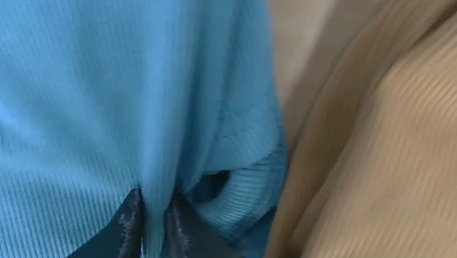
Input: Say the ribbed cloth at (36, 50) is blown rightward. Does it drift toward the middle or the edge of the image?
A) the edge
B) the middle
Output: B)
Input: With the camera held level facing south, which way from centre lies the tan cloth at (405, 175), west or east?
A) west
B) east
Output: A)
